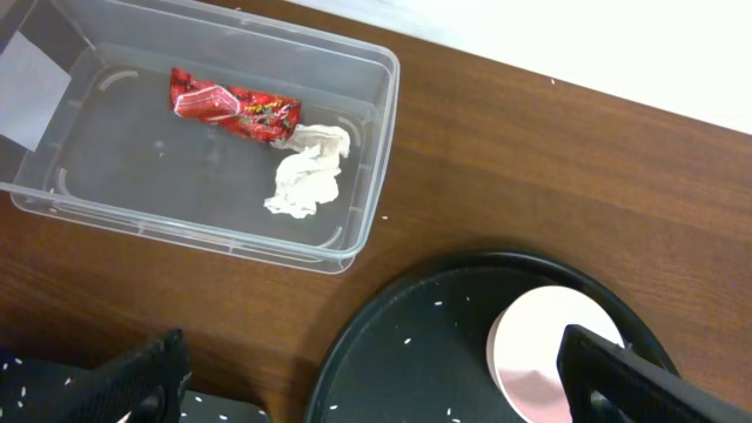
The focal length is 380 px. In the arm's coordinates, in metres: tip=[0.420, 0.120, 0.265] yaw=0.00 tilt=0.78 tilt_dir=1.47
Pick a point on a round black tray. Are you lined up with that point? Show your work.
Round black tray: pixel (403, 375)
Where the gripper would land if lowered vertically: (345, 340)
Gap right in the picture ≈ 0.054 m
Gap up in the picture ≈ -0.030 m
Picture right, in the arm's axes = (cos(yaw), sin(yaw)) = (cos(0.00), sin(0.00)) = (1.000, 0.000)
Picture up, in the arm's axes = (-sin(yaw), cos(yaw)) = (0.000, 1.000)
Move = gap right · picture right + gap up · picture up = 0.054 · (1.000, 0.000) + (-0.030) · (0.000, 1.000) = (0.054, -0.030) m
Goal = tip + move = (0.420, 0.120) + (0.054, -0.030) = (0.474, 0.090) m
Length of the move = √(0.054² + (-0.030)²) = 0.062 m
Lined up (within 0.02 m)? 0.062 ≥ 0.02, so no
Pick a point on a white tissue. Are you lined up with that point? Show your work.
White tissue: pixel (320, 141)
Where the gripper would land if lowered vertically: (345, 340)
Gap right in the picture ≈ -0.033 m
Gap up in the picture ≈ 0.184 m
Picture right, in the arm's axes = (cos(yaw), sin(yaw)) = (cos(0.00), sin(0.00)) = (1.000, 0.000)
Picture up, in the arm's axes = (-sin(yaw), cos(yaw)) = (0.000, 1.000)
Move = gap right · picture right + gap up · picture up = -0.033 · (1.000, 0.000) + 0.184 · (0.000, 1.000) = (-0.033, 0.184) m
Goal = tip + move = (0.420, 0.120) + (-0.033, 0.184) = (0.387, 0.304) m
Length of the move = √((-0.033)² + 0.184²) = 0.187 m
Lined up (within 0.02 m)? 0.187 ≥ 0.02, so no
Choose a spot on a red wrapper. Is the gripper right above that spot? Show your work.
Red wrapper: pixel (260, 115)
Where the gripper would land if lowered vertically: (345, 340)
Gap right in the picture ≈ -0.094 m
Gap up in the picture ≈ 0.212 m
Picture right, in the arm's axes = (cos(yaw), sin(yaw)) = (cos(0.00), sin(0.00)) = (1.000, 0.000)
Picture up, in the arm's axes = (-sin(yaw), cos(yaw)) = (0.000, 1.000)
Move = gap right · picture right + gap up · picture up = -0.094 · (1.000, 0.000) + 0.212 · (0.000, 1.000) = (-0.094, 0.212) m
Goal = tip + move = (0.420, 0.120) + (-0.094, 0.212) = (0.326, 0.332) m
Length of the move = √((-0.094)² + 0.212²) = 0.232 m
Lined up (within 0.02 m)? 0.232 ≥ 0.02, so no
